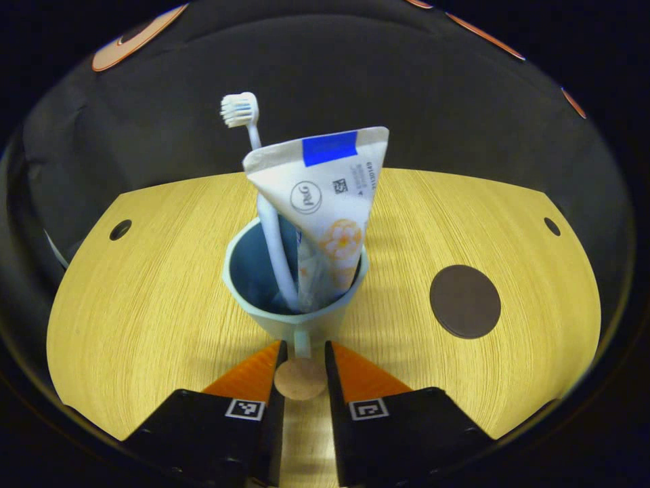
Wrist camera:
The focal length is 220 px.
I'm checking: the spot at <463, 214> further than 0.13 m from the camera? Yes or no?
Yes.
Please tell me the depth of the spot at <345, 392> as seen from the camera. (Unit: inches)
3.1
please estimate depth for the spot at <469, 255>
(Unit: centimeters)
24.2
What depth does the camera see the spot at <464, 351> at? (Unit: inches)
6.3
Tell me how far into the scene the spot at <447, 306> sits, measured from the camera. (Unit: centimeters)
19.3
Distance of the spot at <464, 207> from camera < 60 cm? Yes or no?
Yes.
